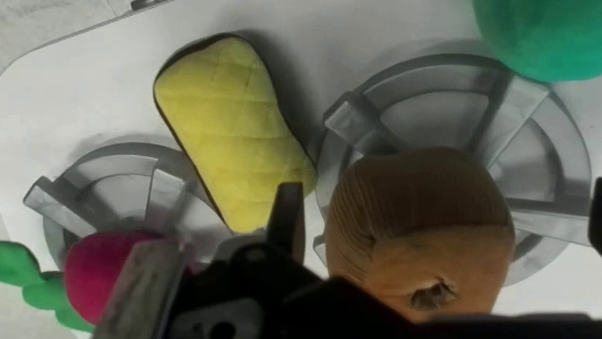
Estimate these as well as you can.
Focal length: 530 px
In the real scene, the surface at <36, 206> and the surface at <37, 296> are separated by 0.051 meters, point to point.
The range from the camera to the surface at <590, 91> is 0.224 meters.
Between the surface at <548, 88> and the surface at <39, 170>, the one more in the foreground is the surface at <548, 88>.
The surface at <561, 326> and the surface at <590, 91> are 0.168 meters apart.
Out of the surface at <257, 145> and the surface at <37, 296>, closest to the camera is the surface at <257, 145>.
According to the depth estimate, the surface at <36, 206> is 0.297 meters from the camera.
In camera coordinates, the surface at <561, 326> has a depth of 0.091 meters.
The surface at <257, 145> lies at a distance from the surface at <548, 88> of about 0.122 meters.
